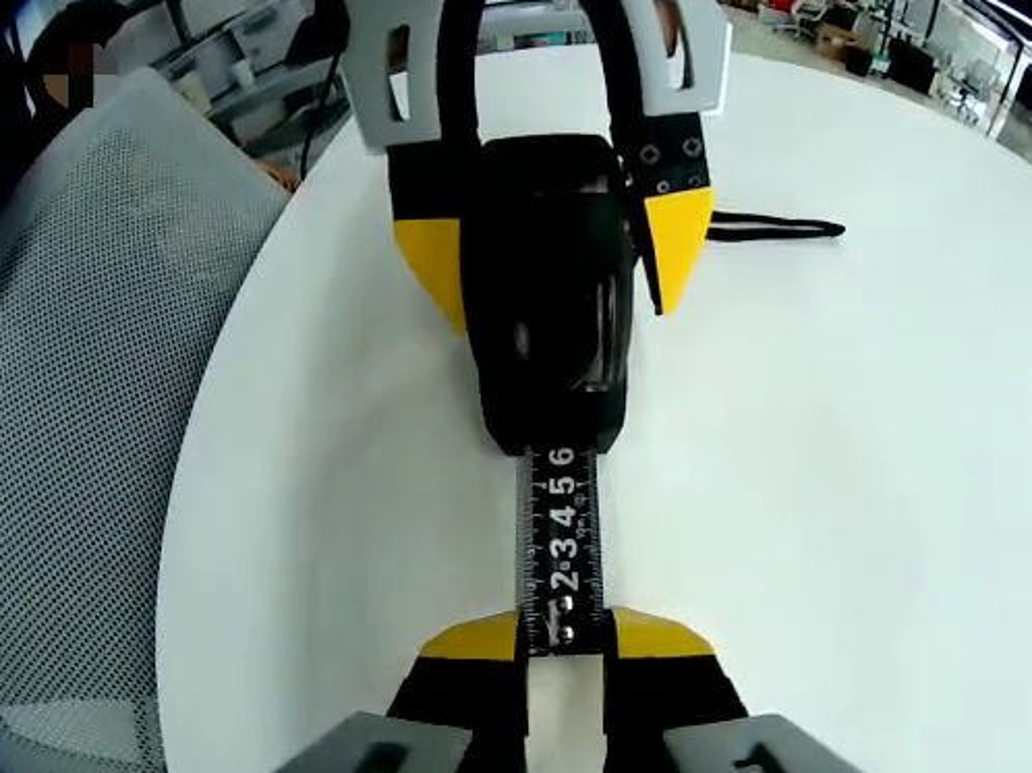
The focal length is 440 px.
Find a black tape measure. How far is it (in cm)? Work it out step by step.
Location: (560, 581)
Endpoints: (520, 552), (599, 548)
Size in pixels = √((599 - 520)² + (552 - 548)²) = 79 px
True size ≈ 2.3 cm
Depth = focal length · true size / size in pixels = 440 · 2.3 / 79 = 12.8 cm
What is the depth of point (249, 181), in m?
0.226
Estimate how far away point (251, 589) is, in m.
0.126
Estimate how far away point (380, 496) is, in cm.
14.3
